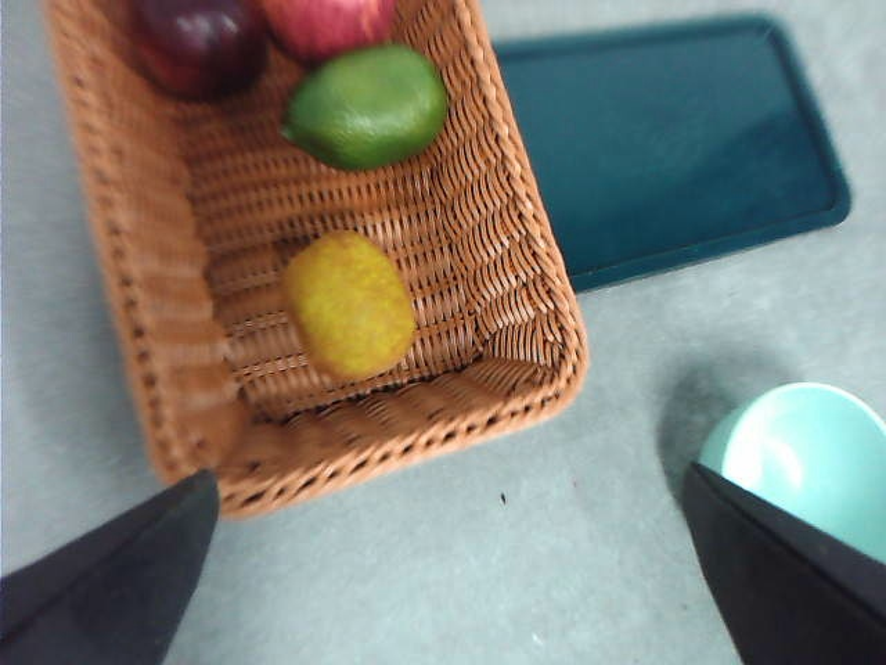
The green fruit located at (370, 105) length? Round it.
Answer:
About 8cm.
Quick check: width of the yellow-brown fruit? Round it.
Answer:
About 5cm.
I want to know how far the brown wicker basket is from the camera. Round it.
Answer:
About 26cm.
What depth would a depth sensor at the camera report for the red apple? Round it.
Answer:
About 30cm.
